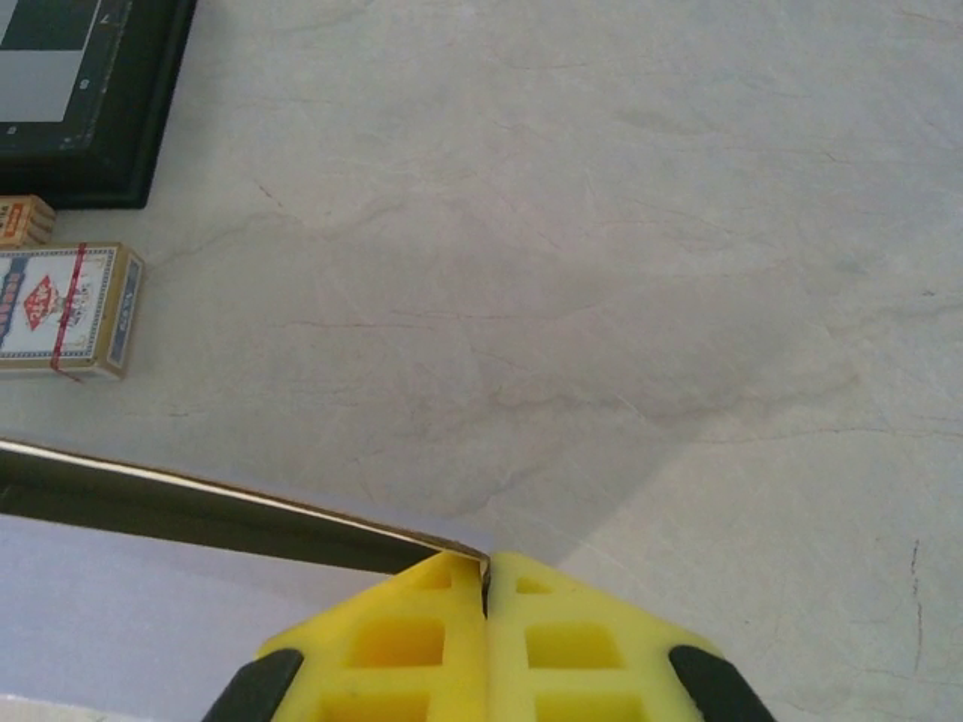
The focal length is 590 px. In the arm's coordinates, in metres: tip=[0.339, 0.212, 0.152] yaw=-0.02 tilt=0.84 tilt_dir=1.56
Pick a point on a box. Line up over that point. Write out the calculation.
Box: at (68, 297)
Going straight down, the gripper lands at: (488, 594)
Offset right in the image ≈ -0.177 m
Offset up in the image ≈ 0.119 m
Image right, in the arm's axes = (cos(yaw), sin(yaw)) = (cos(-0.02), sin(-0.02)) = (1.000, -0.020)
Image up, in the arm's axes = (-sin(yaw), cos(yaw)) = (0.020, 1.000)
Move = offset right · image right + offset up · image up = -0.177 · (1.000, -0.020) + 0.119 · (0.020, 1.000) = (-0.175, 0.123) m
Goal = tip + move = (0.339, 0.212) + (-0.175, 0.123) = (0.164, 0.335) m
Distance to move = √((-0.175)² + 0.123²) = 0.214 m
Lined up already (within 0.02 m)? 0.214 ≥ 0.02, so no
